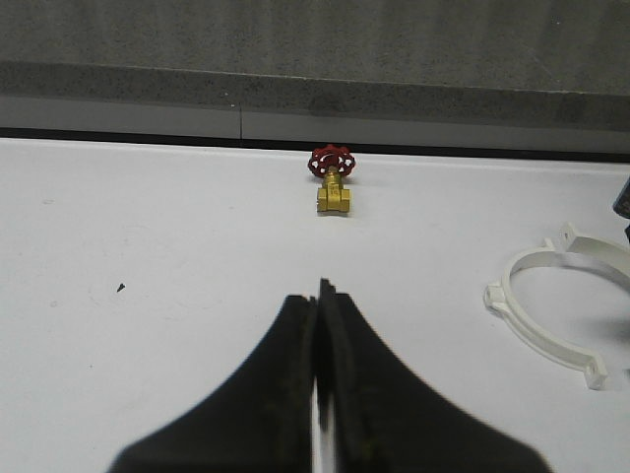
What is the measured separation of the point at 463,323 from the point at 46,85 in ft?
1.640

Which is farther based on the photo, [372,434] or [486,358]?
[486,358]

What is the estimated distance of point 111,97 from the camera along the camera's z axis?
0.548 metres

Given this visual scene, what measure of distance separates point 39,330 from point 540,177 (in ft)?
1.778

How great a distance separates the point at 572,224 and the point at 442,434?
474mm

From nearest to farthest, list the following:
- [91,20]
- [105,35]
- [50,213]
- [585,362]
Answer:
[585,362] < [50,213] < [105,35] < [91,20]

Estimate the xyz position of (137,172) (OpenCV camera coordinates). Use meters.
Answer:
(-0.200, -0.047, 0.542)

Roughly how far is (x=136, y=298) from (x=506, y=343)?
307 millimetres

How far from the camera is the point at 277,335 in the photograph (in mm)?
99

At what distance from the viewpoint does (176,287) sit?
0.418 metres

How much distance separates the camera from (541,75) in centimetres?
57.4

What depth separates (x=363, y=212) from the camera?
1.688ft

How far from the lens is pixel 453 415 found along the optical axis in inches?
2.73

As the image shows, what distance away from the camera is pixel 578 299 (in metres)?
0.437

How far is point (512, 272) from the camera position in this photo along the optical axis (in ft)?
1.456

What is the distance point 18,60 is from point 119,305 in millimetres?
310

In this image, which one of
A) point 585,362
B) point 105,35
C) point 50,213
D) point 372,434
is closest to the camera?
point 372,434

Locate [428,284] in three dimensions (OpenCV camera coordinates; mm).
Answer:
(102, 63, 439)

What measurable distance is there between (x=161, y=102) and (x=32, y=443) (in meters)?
0.366

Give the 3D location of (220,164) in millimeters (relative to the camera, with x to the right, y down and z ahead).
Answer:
(-111, -59, 567)

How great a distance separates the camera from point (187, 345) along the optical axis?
374 mm

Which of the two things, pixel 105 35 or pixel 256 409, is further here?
pixel 105 35

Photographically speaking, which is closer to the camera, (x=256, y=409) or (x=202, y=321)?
(x=256, y=409)
